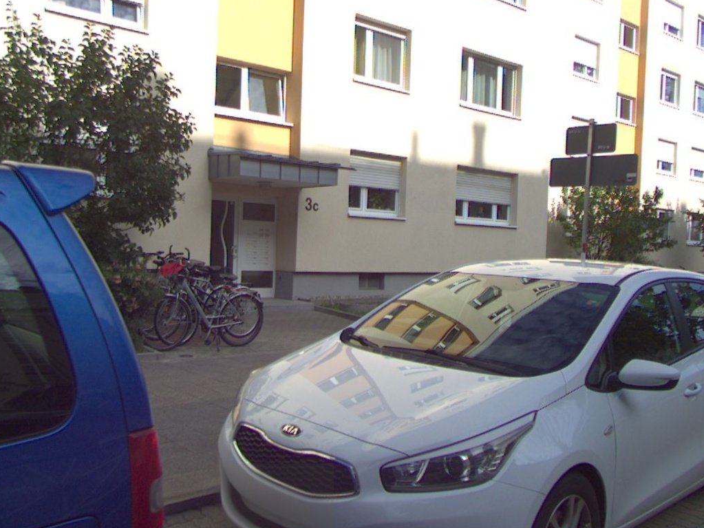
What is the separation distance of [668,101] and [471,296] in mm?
27953

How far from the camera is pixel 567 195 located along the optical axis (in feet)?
75.9

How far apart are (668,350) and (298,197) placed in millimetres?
10003

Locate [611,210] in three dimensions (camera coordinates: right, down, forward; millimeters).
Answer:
(8497, -1676, 23722)

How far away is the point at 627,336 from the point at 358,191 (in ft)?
39.7

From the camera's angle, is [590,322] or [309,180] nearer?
[590,322]

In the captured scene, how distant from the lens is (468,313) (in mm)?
5223

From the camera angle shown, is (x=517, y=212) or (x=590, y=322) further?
(x=517, y=212)

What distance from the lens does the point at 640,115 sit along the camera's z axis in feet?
93.8

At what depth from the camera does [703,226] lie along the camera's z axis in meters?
28.7

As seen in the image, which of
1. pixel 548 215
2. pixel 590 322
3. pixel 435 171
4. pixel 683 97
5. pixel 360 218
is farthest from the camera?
pixel 683 97

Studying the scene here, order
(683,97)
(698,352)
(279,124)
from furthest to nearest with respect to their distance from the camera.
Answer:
1. (683,97)
2. (279,124)
3. (698,352)

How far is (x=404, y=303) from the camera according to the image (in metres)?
4.37

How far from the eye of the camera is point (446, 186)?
16.6 meters

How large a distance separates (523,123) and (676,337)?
15.1 metres

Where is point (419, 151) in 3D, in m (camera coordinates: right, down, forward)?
(1.52, -2.47, 15.93)

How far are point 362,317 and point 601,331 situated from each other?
1411 mm

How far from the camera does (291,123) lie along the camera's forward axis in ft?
45.1

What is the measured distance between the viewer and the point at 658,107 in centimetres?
2894

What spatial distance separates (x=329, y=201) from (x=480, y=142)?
5113 millimetres

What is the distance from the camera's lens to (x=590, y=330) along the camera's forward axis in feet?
11.7

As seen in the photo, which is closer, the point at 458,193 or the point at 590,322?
the point at 590,322

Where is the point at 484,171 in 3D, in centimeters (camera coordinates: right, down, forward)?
(331, -226, 1782)
